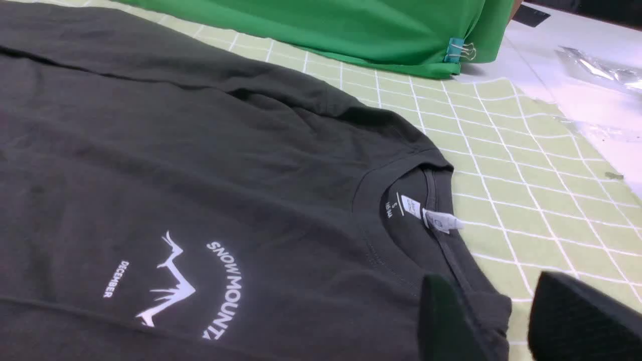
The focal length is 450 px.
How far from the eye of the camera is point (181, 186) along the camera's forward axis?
343 mm

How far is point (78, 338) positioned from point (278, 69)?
13.53 inches

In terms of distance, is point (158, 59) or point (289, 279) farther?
point (158, 59)

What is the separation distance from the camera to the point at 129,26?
0.518 m

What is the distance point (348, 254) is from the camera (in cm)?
32.3

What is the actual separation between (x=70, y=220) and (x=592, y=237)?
415 mm

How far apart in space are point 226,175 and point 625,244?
1.161 ft

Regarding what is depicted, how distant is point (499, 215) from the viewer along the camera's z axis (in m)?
0.405

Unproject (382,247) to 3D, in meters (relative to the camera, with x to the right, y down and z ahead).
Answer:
(0.038, 0.044, 0.335)

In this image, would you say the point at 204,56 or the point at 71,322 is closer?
the point at 71,322

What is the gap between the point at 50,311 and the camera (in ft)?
0.794

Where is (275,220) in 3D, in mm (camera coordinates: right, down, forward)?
(-41, 23, 335)

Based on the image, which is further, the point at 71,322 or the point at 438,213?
the point at 438,213

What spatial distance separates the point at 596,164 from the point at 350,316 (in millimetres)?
400

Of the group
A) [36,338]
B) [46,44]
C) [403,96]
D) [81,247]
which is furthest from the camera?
[403,96]

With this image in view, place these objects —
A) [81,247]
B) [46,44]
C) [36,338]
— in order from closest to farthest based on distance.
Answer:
[36,338], [81,247], [46,44]

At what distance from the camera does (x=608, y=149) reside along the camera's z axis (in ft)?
1.888

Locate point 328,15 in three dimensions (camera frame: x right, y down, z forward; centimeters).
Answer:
(-0.2, -23.1, 61.0)

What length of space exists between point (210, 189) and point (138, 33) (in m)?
0.267

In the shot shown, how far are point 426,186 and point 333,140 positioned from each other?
0.101 meters

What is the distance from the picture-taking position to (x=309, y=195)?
36.8cm

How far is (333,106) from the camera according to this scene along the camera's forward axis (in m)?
0.481

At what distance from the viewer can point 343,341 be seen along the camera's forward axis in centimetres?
26.4
